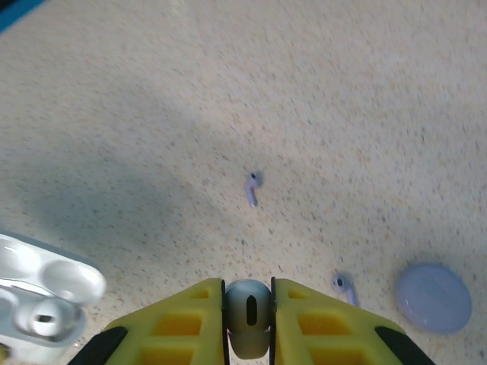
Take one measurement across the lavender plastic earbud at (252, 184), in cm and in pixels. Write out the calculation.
True size ≈ 3.2 cm
Endpoints: (252, 172), (252, 207)
Size in pixels = 207 - 172 = 35 px
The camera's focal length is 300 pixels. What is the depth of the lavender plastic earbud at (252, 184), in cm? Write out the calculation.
Depth = focal length · true size / size in pixels = 300 · 3.2 / 35 = 27.4 cm
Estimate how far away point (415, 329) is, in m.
0.218
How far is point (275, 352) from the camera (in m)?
0.070
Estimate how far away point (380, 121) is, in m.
0.301
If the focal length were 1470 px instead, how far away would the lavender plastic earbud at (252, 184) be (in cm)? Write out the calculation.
Depth = focal length · true size / size in pixels = 1470 · 3.2 / 35 = 134.4 cm
